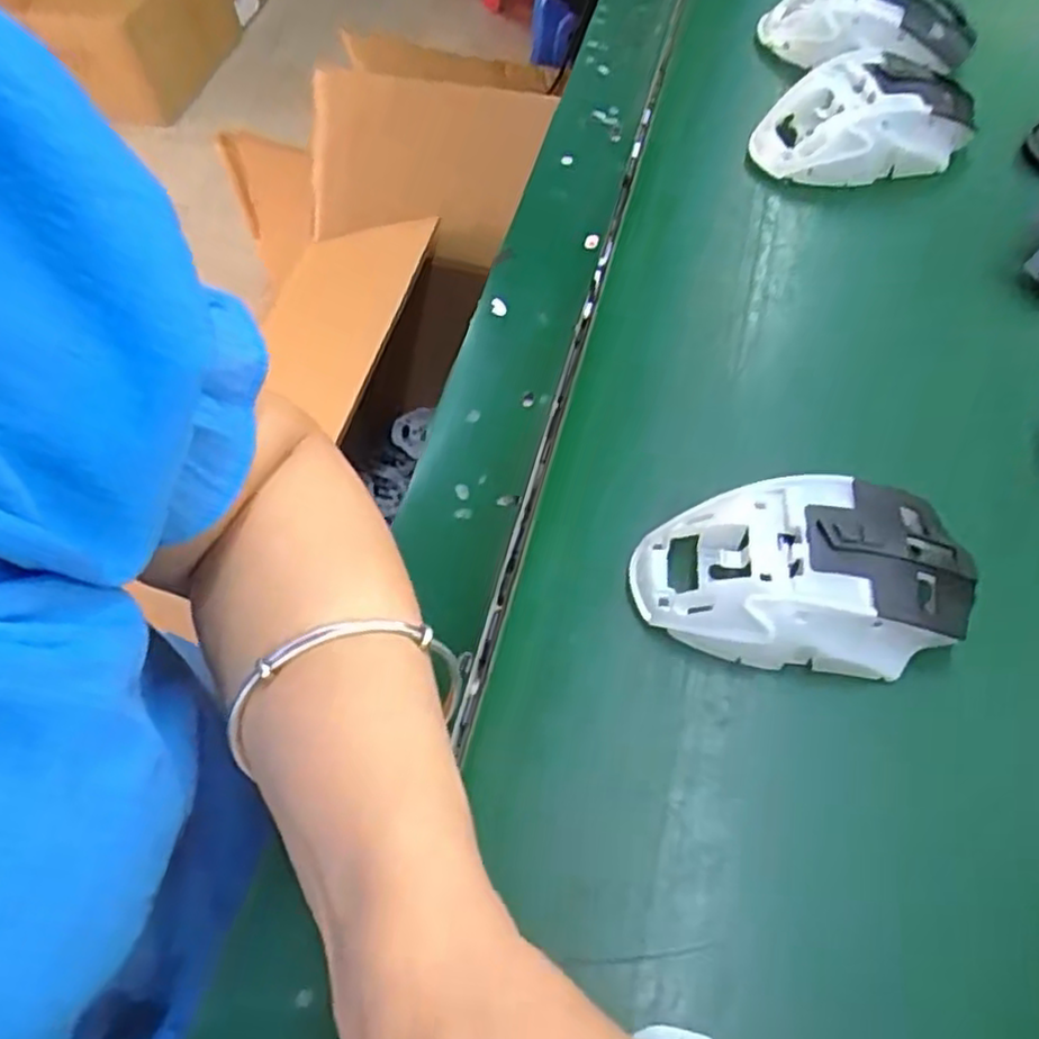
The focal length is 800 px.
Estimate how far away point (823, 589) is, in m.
0.266
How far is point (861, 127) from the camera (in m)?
0.400
